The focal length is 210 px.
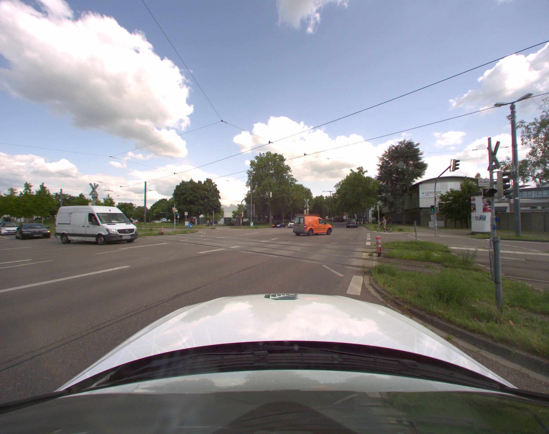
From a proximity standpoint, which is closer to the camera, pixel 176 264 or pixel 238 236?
pixel 176 264

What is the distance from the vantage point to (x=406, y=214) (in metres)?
52.2

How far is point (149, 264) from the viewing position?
6844 millimetres

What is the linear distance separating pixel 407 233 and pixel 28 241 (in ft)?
112

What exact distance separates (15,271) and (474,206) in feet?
101

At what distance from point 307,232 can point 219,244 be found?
8.14 m

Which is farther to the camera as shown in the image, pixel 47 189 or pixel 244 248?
pixel 47 189

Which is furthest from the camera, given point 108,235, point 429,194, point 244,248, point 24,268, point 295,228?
point 429,194

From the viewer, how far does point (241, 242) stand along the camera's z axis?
13687 mm

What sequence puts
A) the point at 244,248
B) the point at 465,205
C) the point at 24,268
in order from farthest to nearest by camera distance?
1. the point at 465,205
2. the point at 244,248
3. the point at 24,268

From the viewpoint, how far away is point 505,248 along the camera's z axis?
1022cm

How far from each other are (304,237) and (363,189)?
1302 inches

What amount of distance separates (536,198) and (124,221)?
209ft

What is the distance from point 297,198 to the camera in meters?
62.0

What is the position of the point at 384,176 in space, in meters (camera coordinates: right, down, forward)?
(22.59, -8.14, 43.66)

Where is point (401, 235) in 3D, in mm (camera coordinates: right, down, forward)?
(11123, 1781, 18487)

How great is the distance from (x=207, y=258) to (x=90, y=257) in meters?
4.78

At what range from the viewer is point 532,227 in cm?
2429

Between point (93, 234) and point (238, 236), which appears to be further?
point (238, 236)

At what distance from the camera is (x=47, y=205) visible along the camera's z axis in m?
29.4

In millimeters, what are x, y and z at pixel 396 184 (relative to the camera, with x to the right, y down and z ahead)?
(26239, -6817, 45748)

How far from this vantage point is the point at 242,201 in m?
37.6

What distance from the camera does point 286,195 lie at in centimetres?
4637
